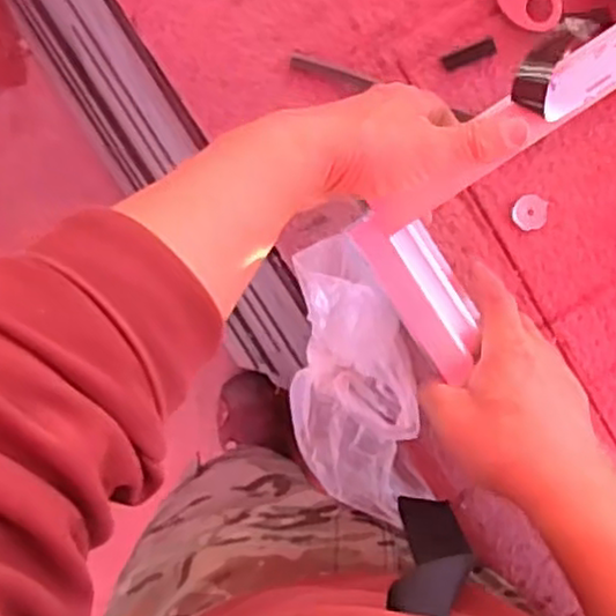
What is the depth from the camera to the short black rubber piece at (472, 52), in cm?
52.8
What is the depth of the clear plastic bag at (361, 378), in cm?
53.2
